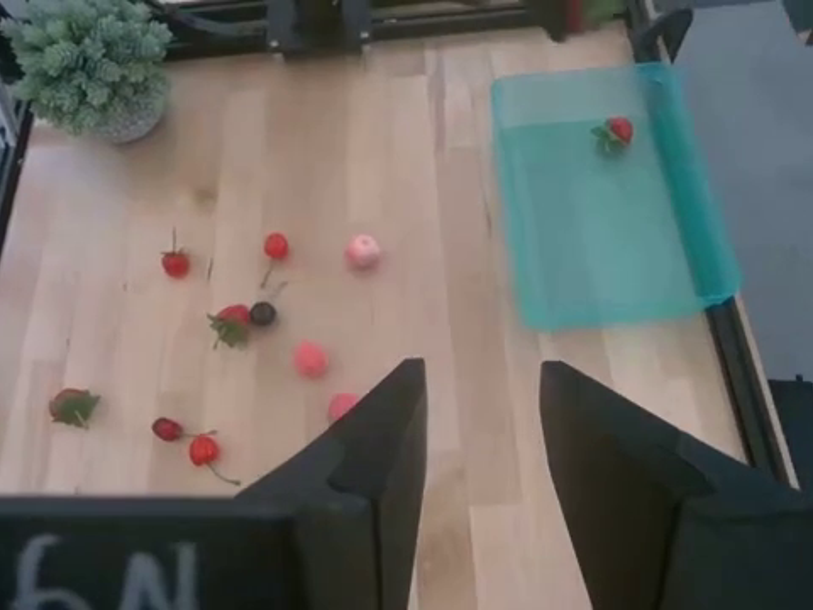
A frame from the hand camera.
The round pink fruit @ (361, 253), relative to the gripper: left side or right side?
left
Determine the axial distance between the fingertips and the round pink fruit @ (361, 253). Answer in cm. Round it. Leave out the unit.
42
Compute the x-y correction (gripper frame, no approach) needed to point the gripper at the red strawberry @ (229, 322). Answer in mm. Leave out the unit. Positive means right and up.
-189, -139
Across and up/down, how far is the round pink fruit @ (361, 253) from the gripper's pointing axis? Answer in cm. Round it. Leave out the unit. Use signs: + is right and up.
-7, -9
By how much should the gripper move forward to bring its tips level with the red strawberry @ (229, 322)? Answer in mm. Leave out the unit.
374
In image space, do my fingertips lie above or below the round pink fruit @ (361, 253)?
below
